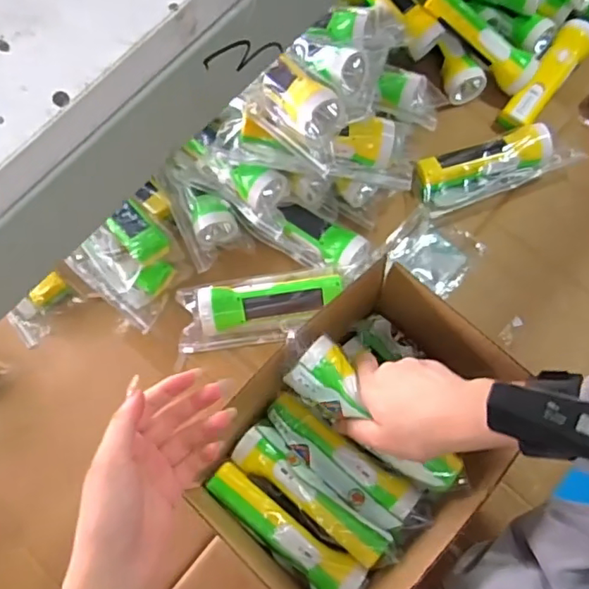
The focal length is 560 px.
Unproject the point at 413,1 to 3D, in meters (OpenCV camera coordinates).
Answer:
(0.153, -0.373, 0.735)

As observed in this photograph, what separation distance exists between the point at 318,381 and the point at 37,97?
1.117ft

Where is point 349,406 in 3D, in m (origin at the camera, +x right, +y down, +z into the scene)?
(0.048, 0.097, 0.476)

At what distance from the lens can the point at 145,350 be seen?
701mm

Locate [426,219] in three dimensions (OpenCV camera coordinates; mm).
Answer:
(163, -91, 695)

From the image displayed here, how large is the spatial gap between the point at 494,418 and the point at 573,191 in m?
0.50

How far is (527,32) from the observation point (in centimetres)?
77.0

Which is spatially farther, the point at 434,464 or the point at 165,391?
the point at 434,464

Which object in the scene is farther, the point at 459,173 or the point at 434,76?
the point at 434,76

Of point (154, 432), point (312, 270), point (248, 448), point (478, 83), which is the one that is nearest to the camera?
point (154, 432)

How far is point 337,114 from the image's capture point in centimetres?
58.9

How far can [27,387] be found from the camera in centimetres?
67.7

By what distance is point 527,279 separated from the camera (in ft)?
2.27

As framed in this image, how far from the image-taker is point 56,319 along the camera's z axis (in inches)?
27.26

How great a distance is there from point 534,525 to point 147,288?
48.4cm

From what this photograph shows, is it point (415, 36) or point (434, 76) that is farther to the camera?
point (434, 76)

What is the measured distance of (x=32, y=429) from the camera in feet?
2.21

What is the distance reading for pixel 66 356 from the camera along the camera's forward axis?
0.69m

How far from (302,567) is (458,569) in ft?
0.45

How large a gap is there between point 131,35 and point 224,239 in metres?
0.53

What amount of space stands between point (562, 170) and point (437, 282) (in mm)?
233

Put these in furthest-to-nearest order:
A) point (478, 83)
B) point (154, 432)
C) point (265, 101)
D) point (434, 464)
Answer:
point (478, 83), point (265, 101), point (434, 464), point (154, 432)

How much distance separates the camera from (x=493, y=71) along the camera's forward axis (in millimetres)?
756
